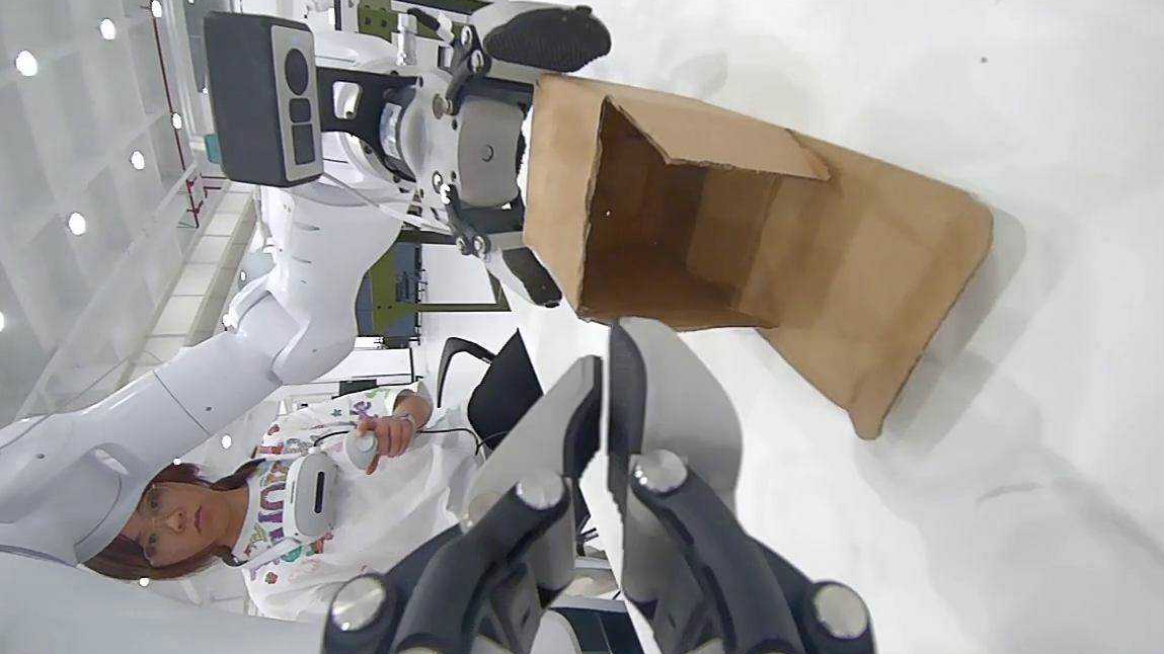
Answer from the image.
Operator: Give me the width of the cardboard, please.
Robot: The width across the cardboard works out to 3.2 inches.
